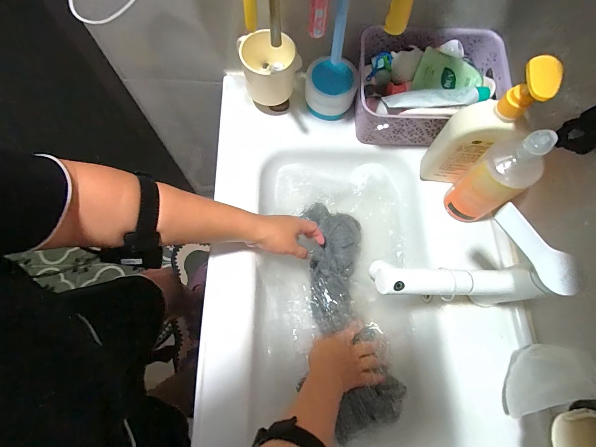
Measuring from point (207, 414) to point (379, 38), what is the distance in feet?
2.039

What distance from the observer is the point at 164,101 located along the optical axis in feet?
2.199

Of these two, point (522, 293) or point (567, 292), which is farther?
point (522, 293)

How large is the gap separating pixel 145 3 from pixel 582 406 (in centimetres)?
74.3

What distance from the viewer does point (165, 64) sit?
568mm

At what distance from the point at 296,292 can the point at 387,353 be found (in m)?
0.185

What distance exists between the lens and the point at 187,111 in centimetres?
70.3

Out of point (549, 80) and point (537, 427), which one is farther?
point (537, 427)

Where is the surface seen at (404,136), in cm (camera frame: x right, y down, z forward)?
(18.4, -15.0, 52.0)

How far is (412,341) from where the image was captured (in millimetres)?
507

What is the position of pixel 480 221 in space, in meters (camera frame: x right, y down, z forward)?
(0.310, -0.003, 0.511)

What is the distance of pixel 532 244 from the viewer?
0.306 meters

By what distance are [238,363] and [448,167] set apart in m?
0.437

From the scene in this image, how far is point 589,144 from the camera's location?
0.349 metres

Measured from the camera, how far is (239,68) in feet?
1.868

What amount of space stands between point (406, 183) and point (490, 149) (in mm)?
171

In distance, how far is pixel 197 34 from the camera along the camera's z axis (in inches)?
19.68

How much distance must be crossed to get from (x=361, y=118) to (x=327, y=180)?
0.436 feet

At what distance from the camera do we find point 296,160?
1.871ft

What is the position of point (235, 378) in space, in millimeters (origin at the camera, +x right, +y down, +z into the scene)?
(-87, 215, 419)

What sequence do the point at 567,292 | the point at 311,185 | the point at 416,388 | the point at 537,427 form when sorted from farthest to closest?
the point at 311,185 > the point at 416,388 > the point at 537,427 > the point at 567,292

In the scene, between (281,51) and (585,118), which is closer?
(585,118)

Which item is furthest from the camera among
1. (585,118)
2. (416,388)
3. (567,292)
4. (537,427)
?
(416,388)
